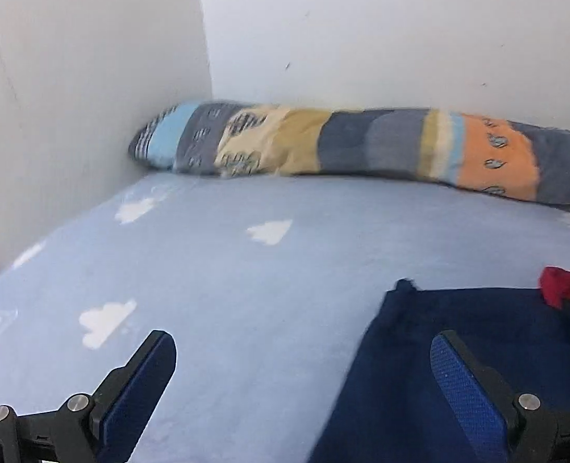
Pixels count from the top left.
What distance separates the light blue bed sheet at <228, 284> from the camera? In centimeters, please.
roughly 42 centimeters
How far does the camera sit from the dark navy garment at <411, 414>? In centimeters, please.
roughly 22 centimeters
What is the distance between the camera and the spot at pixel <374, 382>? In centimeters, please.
roughly 25 centimeters
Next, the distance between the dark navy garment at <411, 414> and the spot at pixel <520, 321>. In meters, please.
roughly 0.17 meters
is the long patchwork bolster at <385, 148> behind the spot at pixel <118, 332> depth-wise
yes
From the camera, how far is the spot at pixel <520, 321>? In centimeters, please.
roughly 26 centimeters
